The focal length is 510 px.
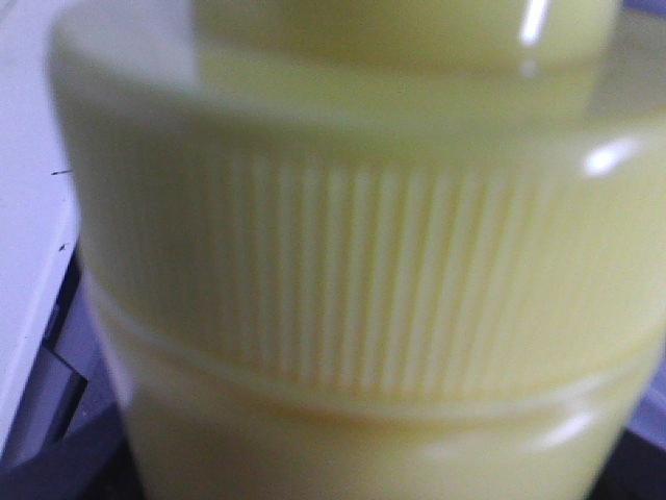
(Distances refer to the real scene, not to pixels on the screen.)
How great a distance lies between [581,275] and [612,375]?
0.031m

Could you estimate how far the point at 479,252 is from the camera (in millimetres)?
82

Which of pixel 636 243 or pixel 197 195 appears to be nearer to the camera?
pixel 197 195

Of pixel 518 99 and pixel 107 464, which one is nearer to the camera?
pixel 107 464

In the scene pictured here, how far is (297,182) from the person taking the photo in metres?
0.085

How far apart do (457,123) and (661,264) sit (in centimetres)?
11.3

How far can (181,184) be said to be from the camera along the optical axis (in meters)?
0.095

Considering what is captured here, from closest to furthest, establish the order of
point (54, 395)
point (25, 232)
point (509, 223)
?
point (509, 223)
point (25, 232)
point (54, 395)

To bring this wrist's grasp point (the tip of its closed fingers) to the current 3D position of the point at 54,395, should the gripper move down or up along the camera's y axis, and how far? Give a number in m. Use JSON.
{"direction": "down", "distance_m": 0.100}

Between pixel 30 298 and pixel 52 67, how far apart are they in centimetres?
18.3

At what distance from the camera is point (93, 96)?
0.146 metres

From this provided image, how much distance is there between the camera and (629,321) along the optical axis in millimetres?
119

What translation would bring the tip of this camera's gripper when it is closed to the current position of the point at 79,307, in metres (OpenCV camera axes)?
(-0.195, 0.022, 0.280)

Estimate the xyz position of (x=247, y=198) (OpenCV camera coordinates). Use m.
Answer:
(-0.014, -0.007, 0.087)

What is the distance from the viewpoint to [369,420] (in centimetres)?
7.0

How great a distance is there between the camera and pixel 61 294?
15.38 inches

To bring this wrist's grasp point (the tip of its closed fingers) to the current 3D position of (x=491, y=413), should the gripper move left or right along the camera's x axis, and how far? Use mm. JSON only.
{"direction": "right", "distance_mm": 22}

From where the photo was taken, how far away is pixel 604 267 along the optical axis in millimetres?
107

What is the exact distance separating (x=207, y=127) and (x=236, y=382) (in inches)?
2.05

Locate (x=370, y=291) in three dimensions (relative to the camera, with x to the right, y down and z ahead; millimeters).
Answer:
(6, 8, 74)

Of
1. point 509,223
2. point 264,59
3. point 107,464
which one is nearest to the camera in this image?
point 107,464

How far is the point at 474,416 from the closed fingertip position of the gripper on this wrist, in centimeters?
4.1

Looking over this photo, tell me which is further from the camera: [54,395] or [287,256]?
[54,395]

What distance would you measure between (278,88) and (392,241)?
7.8cm

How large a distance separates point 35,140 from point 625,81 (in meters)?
0.282

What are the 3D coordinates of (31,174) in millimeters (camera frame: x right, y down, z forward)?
(-170, -36, 295)

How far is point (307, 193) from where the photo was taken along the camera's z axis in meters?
0.083
